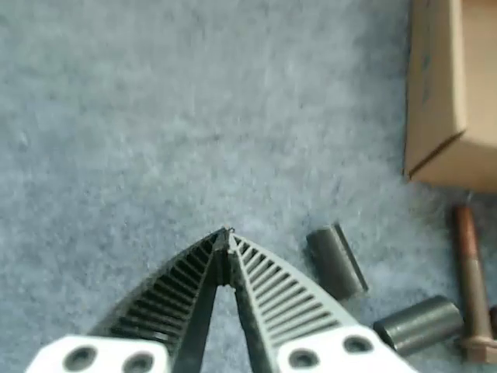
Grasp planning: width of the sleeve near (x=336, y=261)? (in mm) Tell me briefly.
The span of the sleeve near (x=336, y=261) from edge to edge is 18 millimeters.

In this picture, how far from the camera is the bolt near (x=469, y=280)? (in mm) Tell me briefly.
From where the picture was taken, the bolt near (x=469, y=280) is about 163 millimeters away.

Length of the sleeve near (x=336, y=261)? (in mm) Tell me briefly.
At full length, the sleeve near (x=336, y=261) measures close to 33 millimeters.

